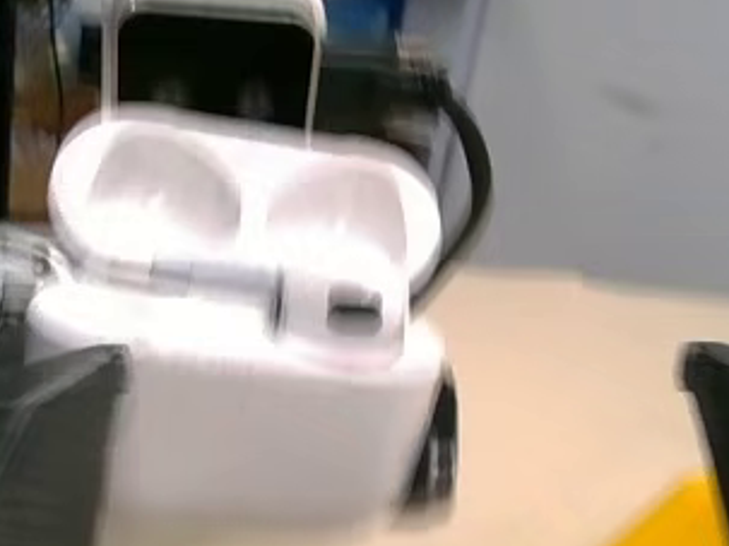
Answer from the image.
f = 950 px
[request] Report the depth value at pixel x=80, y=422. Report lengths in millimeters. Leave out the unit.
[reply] 84
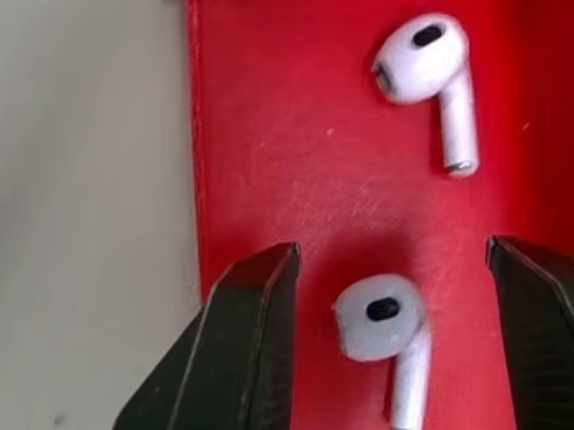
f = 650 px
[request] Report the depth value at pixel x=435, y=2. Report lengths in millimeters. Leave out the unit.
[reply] 139
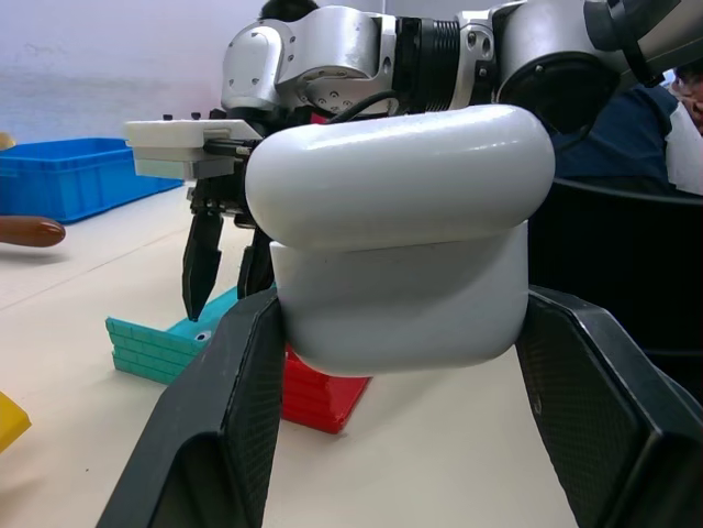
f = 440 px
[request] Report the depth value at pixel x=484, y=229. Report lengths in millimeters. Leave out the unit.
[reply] 74
